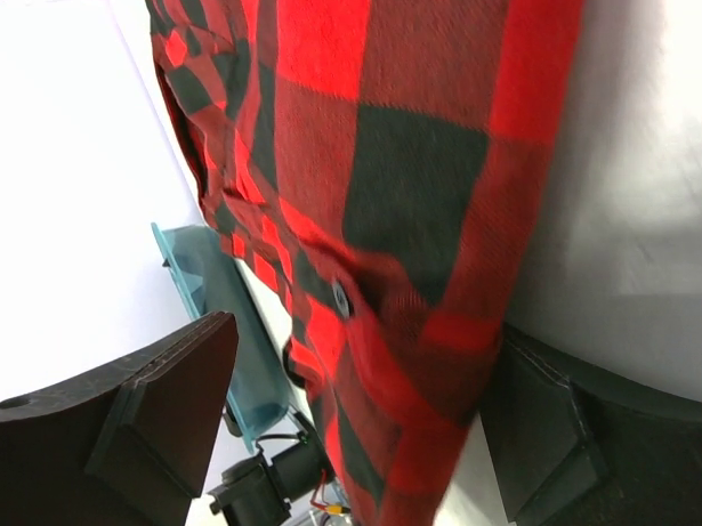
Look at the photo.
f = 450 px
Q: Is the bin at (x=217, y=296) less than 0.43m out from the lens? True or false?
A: False.
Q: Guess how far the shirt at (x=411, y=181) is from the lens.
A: 0.095m.
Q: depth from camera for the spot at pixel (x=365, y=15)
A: 0.092m.
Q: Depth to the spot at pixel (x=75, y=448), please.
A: 0.064m.
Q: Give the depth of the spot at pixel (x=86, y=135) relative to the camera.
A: 0.758m.
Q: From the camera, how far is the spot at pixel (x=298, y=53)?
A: 0.112m.
